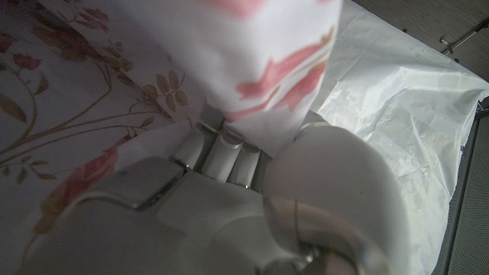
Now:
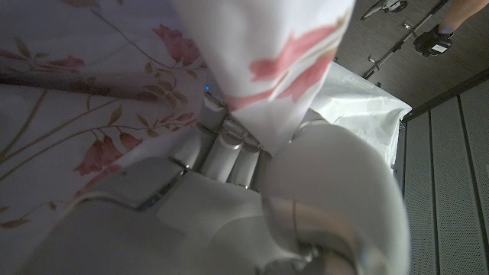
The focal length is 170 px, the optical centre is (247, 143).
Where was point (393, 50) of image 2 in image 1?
[477, 30]
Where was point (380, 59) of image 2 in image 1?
[455, 41]
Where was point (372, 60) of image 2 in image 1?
[445, 42]
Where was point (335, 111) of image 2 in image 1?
[401, 82]
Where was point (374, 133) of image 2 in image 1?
[445, 110]
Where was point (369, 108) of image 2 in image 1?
[440, 84]
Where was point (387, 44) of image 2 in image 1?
[469, 22]
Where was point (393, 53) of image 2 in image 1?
[476, 32]
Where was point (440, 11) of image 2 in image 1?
out of view
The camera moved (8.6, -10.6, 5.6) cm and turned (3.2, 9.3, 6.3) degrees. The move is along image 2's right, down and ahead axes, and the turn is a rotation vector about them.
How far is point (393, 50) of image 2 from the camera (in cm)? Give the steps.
Same point in image 1: (477, 30)
Lens distortion: small, but non-square pixels can throw off triangulation
Depth by eye ~ 141.3 cm
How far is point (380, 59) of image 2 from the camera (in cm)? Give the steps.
Same point in image 1: (455, 41)
Lens distortion: small, but non-square pixels can throw off triangulation
Depth by eye ~ 151.4 cm
